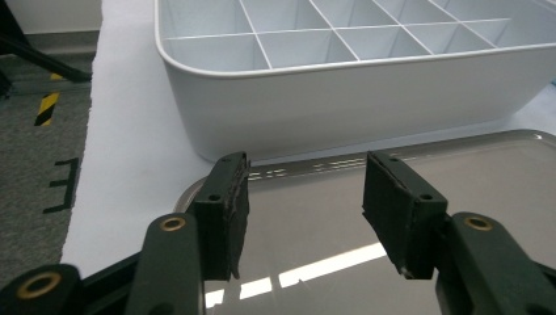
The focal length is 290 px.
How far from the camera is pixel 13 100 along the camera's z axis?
1.097 metres

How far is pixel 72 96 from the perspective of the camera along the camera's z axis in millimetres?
1131

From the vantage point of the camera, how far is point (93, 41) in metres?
1.323

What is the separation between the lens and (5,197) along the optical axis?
2.774 feet

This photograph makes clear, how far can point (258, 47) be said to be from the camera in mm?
195

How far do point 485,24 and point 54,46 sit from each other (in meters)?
1.634

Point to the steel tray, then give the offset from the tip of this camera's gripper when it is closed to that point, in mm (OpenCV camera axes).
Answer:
[498,171], offset (156, 8, 101)

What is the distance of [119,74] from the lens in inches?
9.98

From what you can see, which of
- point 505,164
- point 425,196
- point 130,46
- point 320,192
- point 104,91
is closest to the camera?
point 425,196

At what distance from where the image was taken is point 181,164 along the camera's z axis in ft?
0.637

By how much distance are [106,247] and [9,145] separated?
116.2 cm

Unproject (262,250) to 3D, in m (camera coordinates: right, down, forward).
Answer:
(-0.009, 0.052, 0.160)

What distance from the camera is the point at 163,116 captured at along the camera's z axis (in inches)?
8.78

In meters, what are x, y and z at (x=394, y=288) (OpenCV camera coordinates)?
(0.062, 0.070, 0.152)

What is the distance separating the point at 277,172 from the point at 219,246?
0.122 m

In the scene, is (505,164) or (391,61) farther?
(505,164)

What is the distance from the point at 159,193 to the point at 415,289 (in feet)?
0.520

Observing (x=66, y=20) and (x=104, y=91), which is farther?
(x=66, y=20)
